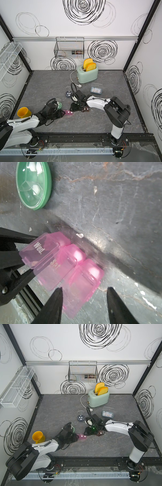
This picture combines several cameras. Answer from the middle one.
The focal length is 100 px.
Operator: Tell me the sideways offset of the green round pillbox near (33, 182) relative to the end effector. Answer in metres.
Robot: Left 0.076 metres.
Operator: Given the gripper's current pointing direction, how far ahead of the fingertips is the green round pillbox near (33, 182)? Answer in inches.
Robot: 4.1 inches.
